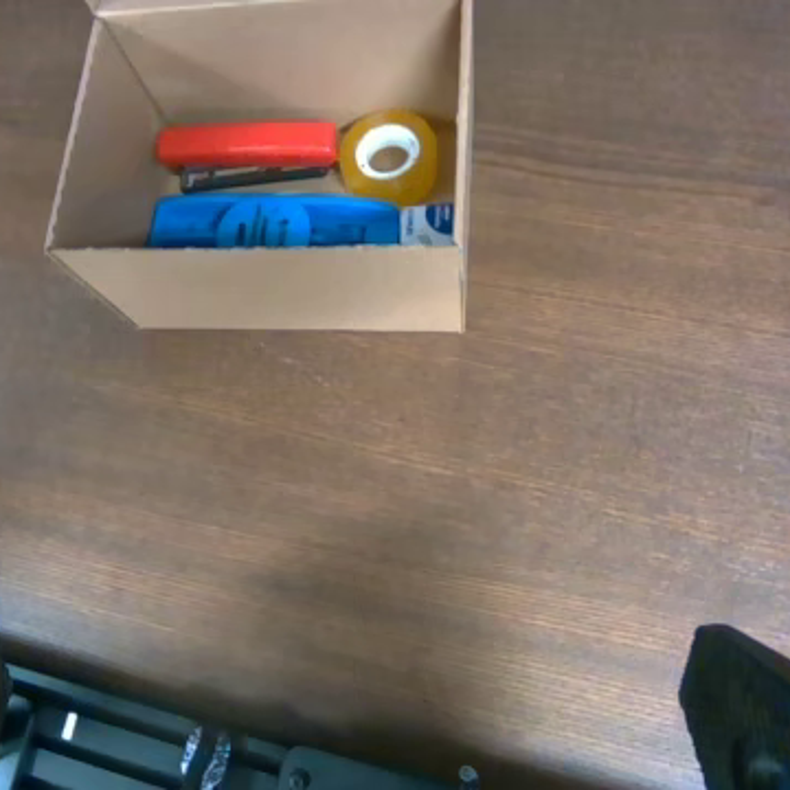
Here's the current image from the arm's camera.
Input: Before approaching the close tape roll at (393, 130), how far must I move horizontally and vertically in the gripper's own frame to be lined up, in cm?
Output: 2.5 cm to the right, then 3.8 cm up
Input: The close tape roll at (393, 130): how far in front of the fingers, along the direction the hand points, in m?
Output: ~0.365 m
